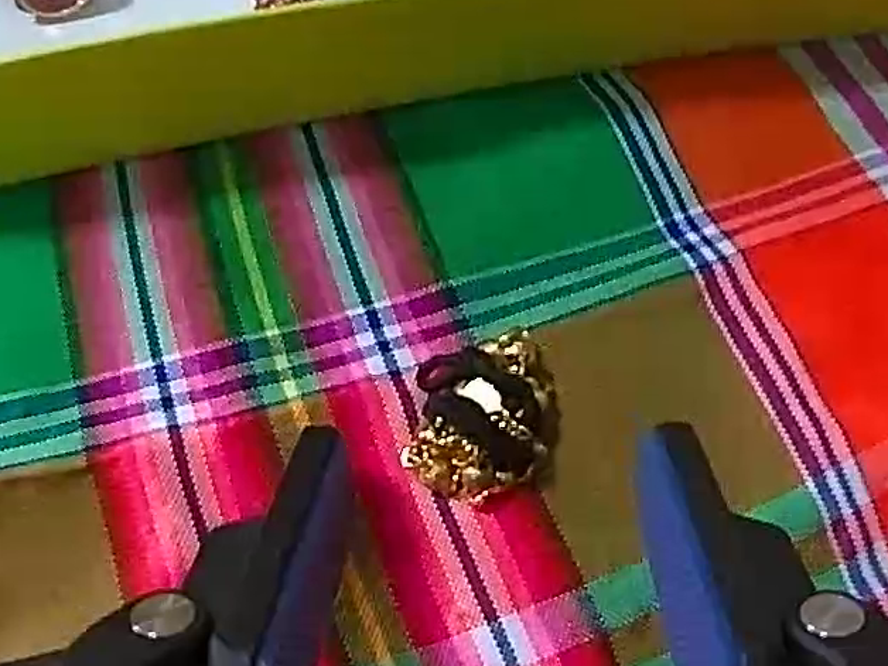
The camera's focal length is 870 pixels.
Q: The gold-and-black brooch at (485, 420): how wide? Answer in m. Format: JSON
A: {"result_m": 0.024}
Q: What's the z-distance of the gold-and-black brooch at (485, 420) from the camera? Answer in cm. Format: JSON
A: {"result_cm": 12.6}
